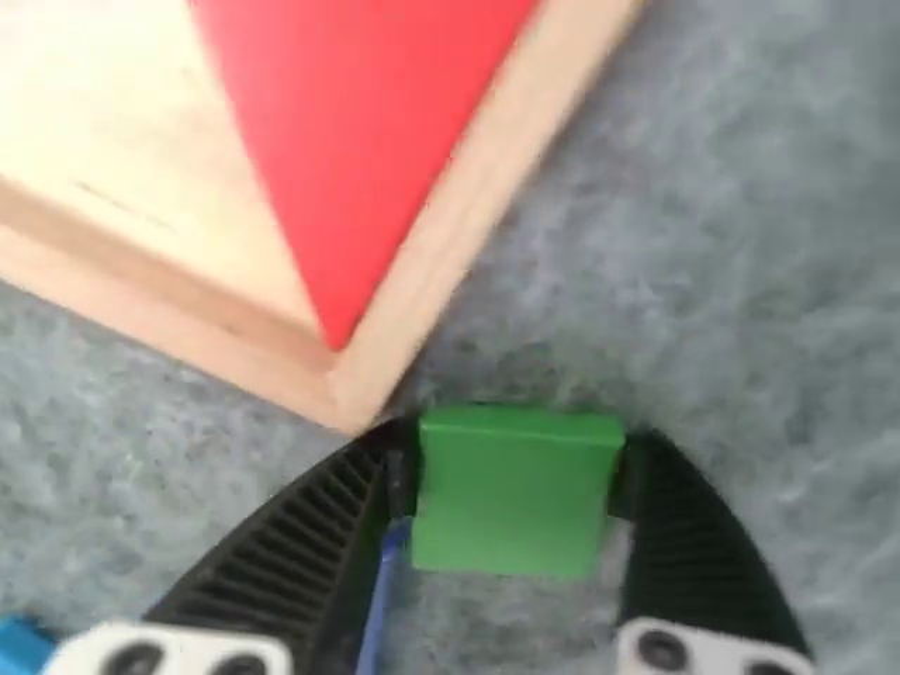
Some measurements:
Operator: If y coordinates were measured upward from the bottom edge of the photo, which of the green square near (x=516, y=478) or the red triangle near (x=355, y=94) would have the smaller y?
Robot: the green square
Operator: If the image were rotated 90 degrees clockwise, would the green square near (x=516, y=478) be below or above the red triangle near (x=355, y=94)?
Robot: below
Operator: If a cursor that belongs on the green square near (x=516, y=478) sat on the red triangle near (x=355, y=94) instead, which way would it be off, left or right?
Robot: left
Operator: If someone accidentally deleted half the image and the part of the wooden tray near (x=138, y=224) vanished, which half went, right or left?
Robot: left
